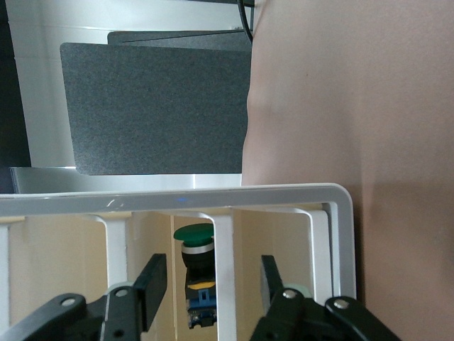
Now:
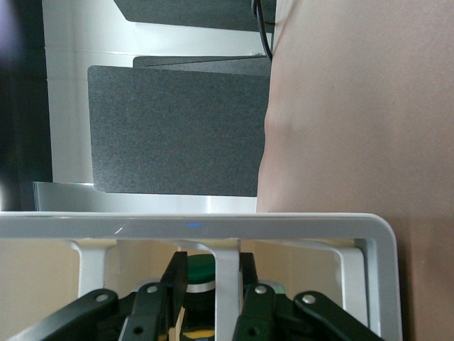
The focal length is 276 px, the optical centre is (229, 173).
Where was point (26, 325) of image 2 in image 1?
[54, 288]
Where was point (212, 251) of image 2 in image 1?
[211, 218]
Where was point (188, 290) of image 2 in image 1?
[189, 252]
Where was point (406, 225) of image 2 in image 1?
[361, 191]
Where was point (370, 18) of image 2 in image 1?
[336, 17]
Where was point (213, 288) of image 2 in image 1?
[211, 249]
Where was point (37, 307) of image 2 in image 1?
[60, 274]
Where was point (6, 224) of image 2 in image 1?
[42, 203]
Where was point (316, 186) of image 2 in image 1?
[294, 162]
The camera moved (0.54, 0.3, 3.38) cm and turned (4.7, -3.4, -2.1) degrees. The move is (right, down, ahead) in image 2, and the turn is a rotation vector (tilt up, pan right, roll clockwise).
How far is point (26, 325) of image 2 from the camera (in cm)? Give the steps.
Match in image 1: (54, 288)
Lens distortion: small
Corrected for the turn = (54, 288) rotated by (-4.7, 3.4, 2.1) degrees = (66, 304)
Disparity in x = 66 - 26 = 40 px
Pixels from centre = 66 - 229 = -163 px
Depth = (focal length * move right - pixels from centre * move ahead) / disparity = (276 * 0.54 - (-163) * 3.38) / 40 = (149.04 - (-550.94)) / 40 = 699.98 / 40 = 17.5 cm
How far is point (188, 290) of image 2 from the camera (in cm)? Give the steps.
Match in image 1: (189, 252)
Lens distortion: small
Corrected for the turn = (189, 252) rotated by (-4.7, 3.4, 2.1) degrees = (201, 275)
Disparity in y = 275 - 290 = -15 px
Pixels from centre = 275 - 173 = 102 px
Depth = (focal length * move down - pixels from centre * move ahead) / disparity = (276 * 0.3 - 102 * 3.38) / (-15) = (82.8 - 344.76) / (-15) = -261.96 / (-15) = 17.5 cm
